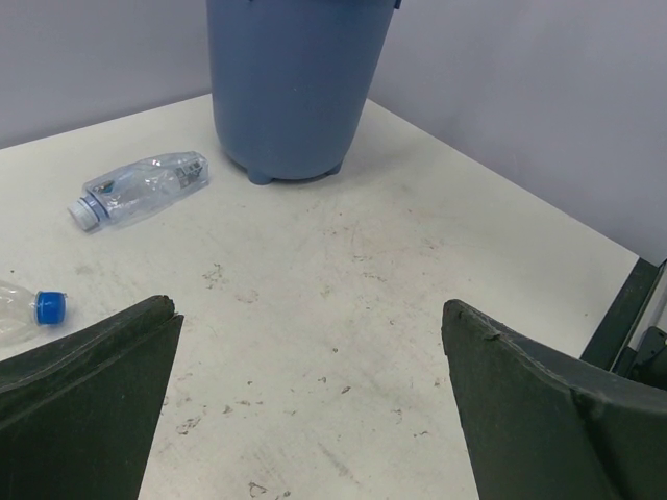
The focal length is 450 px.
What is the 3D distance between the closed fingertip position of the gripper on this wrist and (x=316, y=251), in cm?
41.4

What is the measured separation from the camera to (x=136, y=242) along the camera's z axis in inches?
20.34

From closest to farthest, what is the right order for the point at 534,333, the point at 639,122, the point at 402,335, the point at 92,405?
1. the point at 92,405
2. the point at 402,335
3. the point at 534,333
4. the point at 639,122

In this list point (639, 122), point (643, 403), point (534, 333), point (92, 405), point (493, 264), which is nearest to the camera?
point (643, 403)

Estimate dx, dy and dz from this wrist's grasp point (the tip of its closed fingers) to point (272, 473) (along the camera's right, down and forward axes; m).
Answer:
(-0.042, 0.166, 0.219)

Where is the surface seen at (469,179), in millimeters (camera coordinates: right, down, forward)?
(224, -116, 750)

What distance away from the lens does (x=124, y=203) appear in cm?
53.2

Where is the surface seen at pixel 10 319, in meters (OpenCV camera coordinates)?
(-0.287, 0.062, 0.389)

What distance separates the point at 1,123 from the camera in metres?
0.575

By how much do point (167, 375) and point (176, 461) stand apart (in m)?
0.269

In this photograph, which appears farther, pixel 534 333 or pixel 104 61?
pixel 104 61

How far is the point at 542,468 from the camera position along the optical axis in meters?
0.080

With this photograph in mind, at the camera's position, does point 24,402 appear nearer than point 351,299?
Yes

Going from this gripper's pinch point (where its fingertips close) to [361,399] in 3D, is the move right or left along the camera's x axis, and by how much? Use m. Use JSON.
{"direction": "right", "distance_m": 0.035}

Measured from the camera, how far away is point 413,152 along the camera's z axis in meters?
0.778

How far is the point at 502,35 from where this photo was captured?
2.394ft

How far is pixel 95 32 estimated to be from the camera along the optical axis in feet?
1.955

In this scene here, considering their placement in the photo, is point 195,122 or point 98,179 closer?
point 98,179

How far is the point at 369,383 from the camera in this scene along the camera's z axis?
0.446 m

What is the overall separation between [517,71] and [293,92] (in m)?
0.421

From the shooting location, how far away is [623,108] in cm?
66.4

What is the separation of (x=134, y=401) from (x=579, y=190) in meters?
0.798

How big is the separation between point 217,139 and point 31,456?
2.179 ft

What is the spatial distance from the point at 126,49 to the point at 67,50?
83 millimetres

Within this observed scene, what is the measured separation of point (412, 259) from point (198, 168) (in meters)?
0.304

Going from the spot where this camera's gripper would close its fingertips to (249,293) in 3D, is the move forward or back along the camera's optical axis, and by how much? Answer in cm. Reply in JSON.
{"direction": "forward", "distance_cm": 34.7}

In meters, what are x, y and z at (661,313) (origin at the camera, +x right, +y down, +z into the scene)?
(0.432, 0.083, 0.598)
